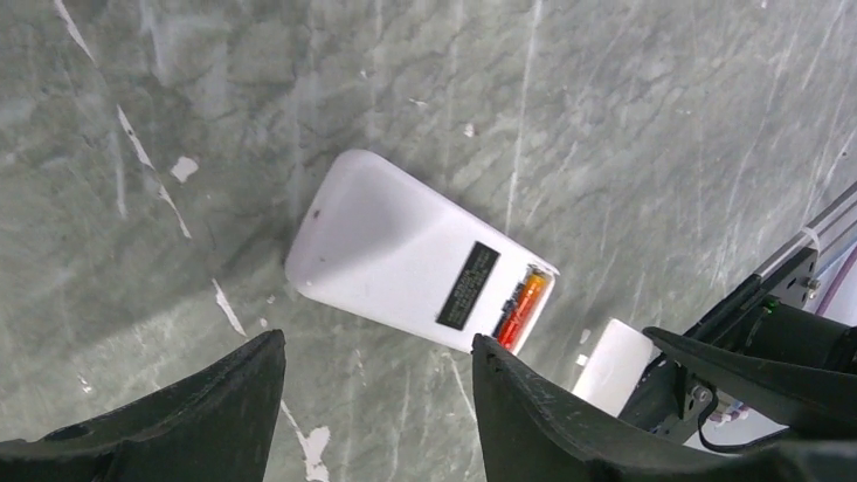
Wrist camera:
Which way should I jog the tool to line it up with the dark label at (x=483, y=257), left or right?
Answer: Right, as far as I can tell.
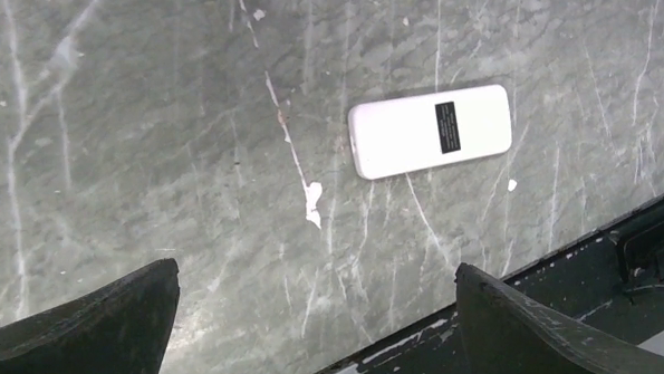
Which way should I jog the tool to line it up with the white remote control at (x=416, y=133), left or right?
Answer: Right, as far as I can tell.
